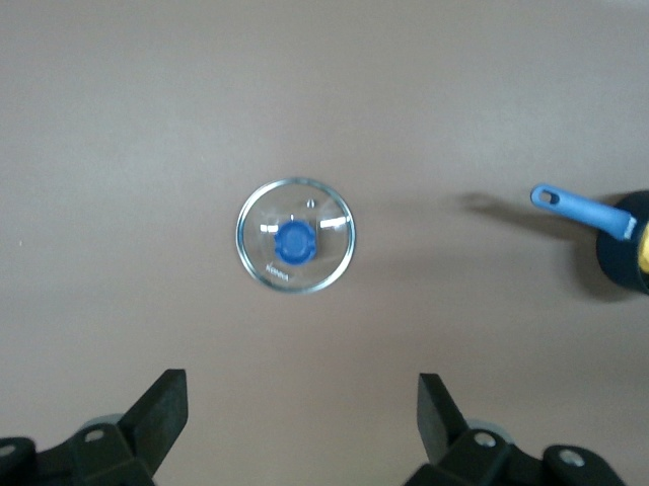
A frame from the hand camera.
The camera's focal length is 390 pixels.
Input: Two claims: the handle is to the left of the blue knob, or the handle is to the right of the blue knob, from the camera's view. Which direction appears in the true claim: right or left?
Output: right
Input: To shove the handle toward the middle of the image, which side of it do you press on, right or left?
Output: right
